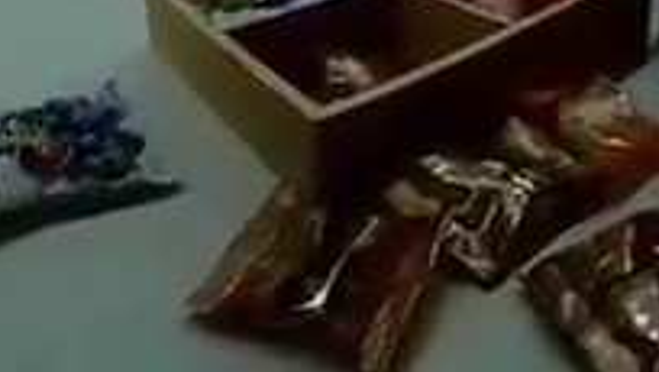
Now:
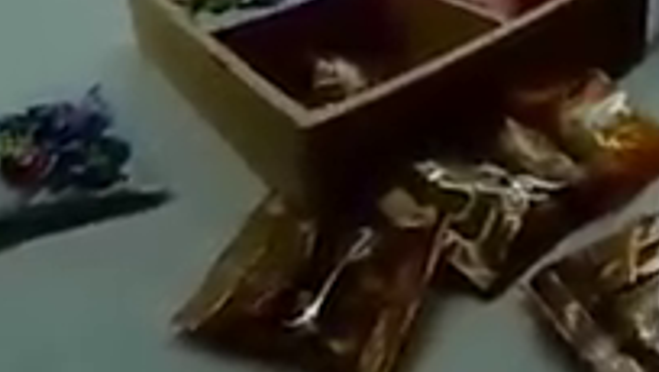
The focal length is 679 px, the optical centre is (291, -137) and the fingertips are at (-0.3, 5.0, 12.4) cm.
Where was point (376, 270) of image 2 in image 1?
[380, 258]
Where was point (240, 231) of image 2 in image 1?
[251, 220]
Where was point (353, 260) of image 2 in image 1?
[359, 248]
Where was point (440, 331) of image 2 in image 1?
[442, 318]
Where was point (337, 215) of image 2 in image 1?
[344, 205]
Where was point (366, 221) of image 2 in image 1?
[373, 211]
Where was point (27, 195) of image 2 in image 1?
[44, 184]
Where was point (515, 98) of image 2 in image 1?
[518, 98]
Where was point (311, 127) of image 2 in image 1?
[321, 122]
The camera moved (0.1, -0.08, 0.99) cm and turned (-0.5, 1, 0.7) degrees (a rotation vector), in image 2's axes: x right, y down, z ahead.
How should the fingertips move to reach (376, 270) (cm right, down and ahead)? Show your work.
In image 1: (380, 258)
Lens distortion: too large to triangulate
Depth by eye: about 17.2 cm
Right of the camera: about 2.5 cm
Down from the camera: about 11.9 cm
Offset = (right, down, depth) - fingertips = (2.5, 11.9, 17.2) - (-0.3, 5.0, 12.4) = (2.8, 6.9, 4.8) cm
Would the fingertips close on that exact spot? no
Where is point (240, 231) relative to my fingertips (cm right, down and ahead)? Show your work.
In image 1: (251, 220)
Lens distortion: too large to triangulate
Depth by eye: about 20.4 cm
Right of the camera: about -1.7 cm
Down from the camera: about 12.4 cm
Offset = (right, down, depth) - fingertips = (-1.7, 12.4, 20.4) - (-0.3, 5.0, 12.4) = (-1.4, 7.4, 8.0) cm
Would the fingertips close on that exact spot? no
